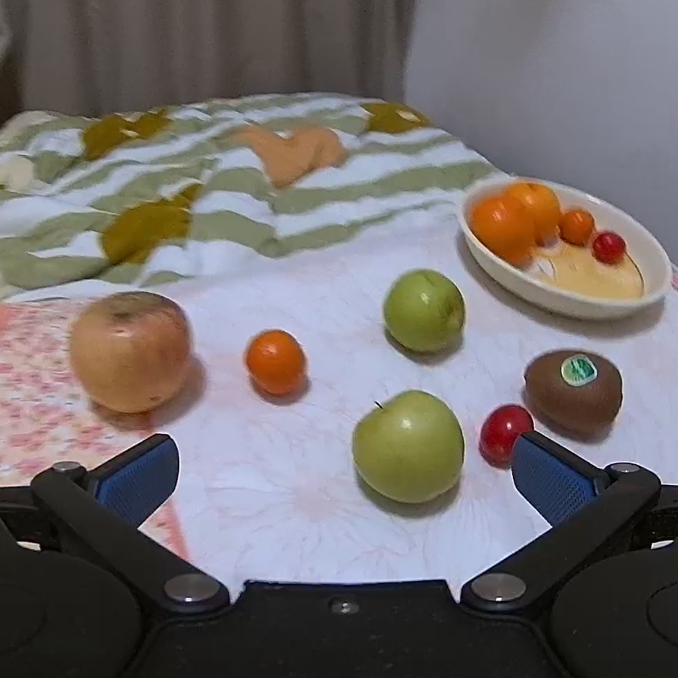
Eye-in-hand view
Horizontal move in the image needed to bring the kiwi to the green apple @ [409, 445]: left.
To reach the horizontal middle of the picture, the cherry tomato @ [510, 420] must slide left.
